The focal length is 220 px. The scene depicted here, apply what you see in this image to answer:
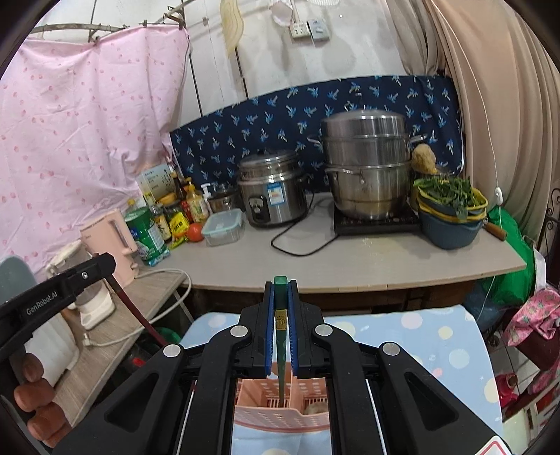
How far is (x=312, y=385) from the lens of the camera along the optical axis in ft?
0.83

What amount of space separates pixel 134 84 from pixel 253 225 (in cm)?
91.2

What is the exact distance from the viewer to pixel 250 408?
0.18m

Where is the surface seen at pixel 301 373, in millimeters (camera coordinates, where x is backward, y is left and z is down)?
(-63, -7, 47)

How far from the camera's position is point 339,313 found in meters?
0.58

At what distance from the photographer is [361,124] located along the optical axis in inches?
19.07

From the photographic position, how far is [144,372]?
1.90 inches

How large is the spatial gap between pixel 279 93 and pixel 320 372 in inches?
38.93

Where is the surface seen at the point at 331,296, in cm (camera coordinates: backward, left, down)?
(-55.7, -13.4, 16.5)

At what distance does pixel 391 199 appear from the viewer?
0.58 meters

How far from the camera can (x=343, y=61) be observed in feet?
2.46

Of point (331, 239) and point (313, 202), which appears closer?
point (331, 239)

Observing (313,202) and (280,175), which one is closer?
(280,175)

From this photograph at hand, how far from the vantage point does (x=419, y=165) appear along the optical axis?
609 mm

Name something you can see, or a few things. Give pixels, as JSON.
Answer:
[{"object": "dark green chopstick", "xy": [280, 347]}]

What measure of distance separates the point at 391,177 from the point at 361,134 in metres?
0.15

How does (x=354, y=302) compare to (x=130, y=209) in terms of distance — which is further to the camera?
(x=130, y=209)

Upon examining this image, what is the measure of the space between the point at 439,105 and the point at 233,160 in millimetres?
1010
